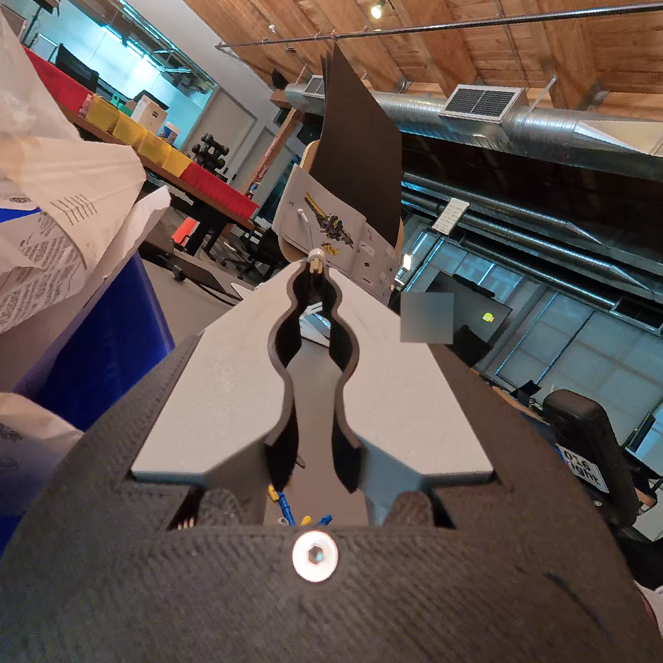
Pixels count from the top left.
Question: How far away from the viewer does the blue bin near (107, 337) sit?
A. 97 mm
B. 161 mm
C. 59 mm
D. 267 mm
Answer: B

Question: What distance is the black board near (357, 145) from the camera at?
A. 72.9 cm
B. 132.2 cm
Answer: A

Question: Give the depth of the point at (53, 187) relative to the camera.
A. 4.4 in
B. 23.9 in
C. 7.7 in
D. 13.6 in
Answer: A

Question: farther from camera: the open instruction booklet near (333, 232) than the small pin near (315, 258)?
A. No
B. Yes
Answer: B

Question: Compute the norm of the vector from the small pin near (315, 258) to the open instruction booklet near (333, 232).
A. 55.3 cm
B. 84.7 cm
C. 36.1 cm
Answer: A

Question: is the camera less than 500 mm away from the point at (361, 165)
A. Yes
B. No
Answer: B

